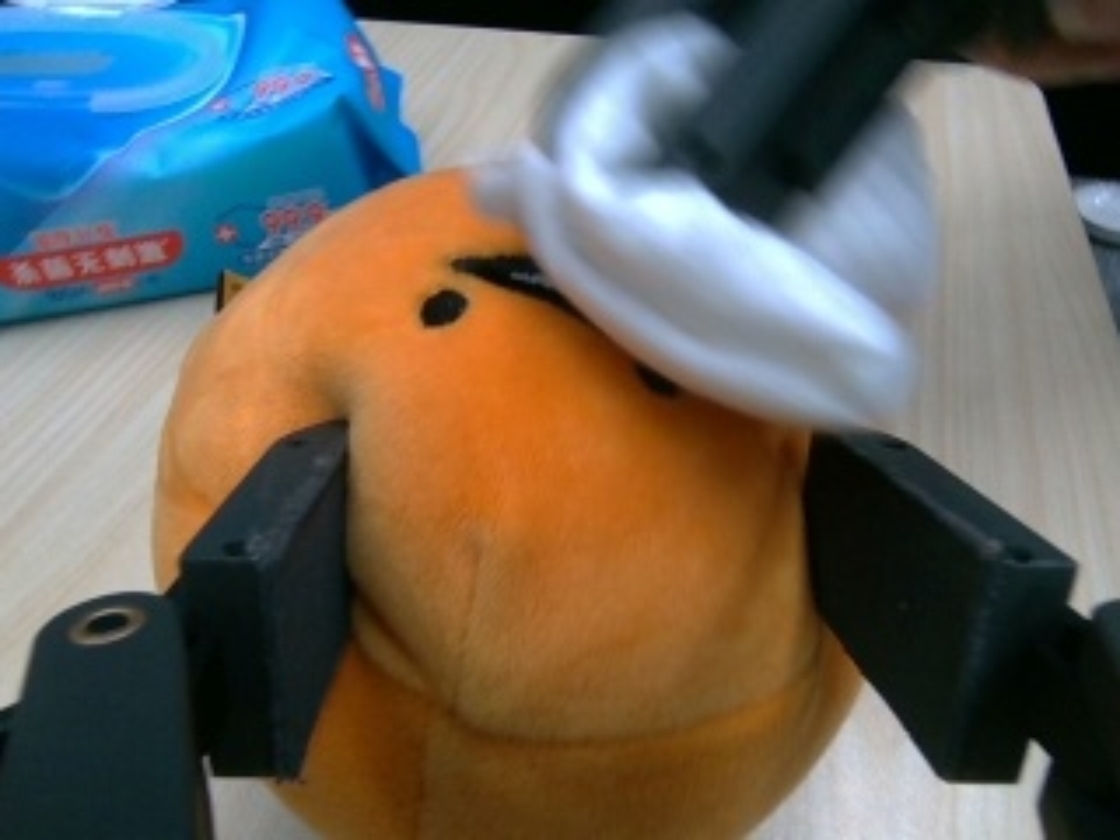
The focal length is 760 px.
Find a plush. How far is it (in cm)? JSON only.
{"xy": [596, 677], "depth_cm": 7.5}
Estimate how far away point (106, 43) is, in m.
0.266
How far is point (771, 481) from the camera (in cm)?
8.7
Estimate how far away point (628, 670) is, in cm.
7.5
